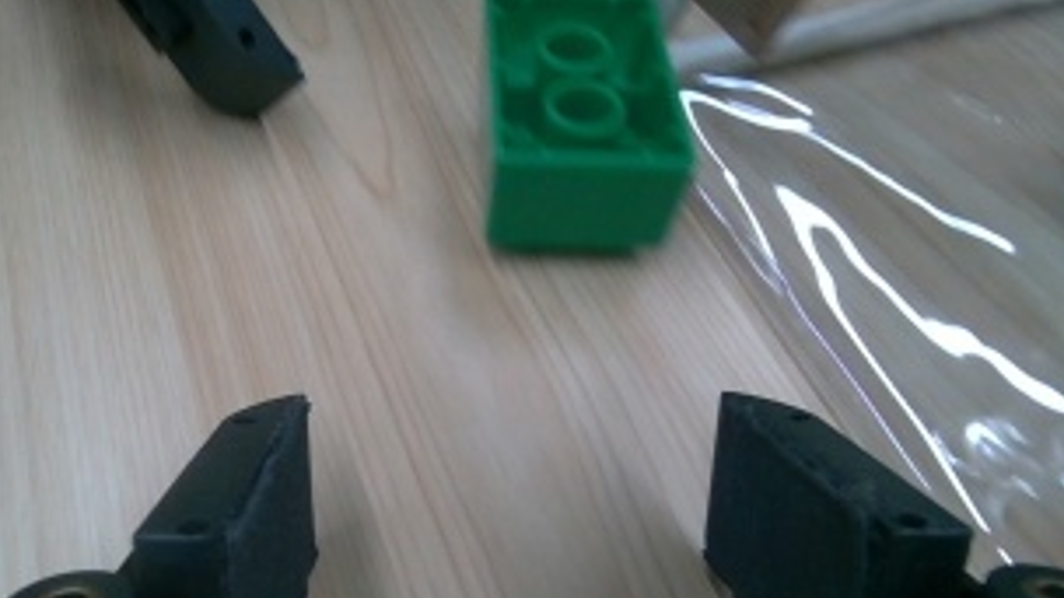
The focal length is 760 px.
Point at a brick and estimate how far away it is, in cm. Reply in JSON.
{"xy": [586, 124], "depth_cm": 12.7}
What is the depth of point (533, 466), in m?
0.114
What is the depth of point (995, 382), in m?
0.123
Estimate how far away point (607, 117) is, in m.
0.122
